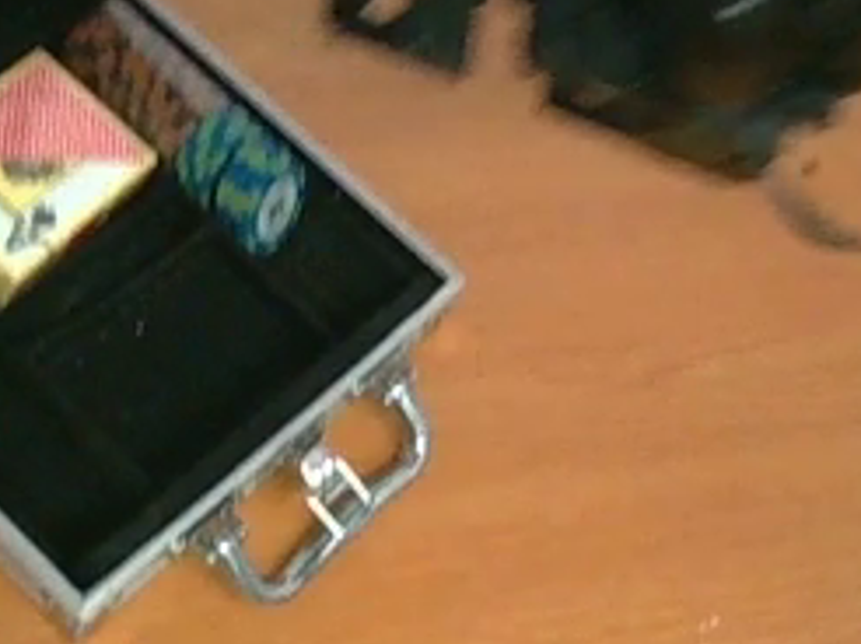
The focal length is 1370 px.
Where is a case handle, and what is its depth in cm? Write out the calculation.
Pixel: (344, 498)
Edges: (302, 456), (359, 528)
Span in the image = √((359 - 302)² + (528 - 456)²) = 92 px
Real span ≈ 3.4 cm
Distance = focal length · real span / span in the image = 1370 · 3.4 / 92 = 50.6 cm
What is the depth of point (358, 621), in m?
0.50
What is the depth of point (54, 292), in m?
0.52
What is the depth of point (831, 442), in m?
0.60
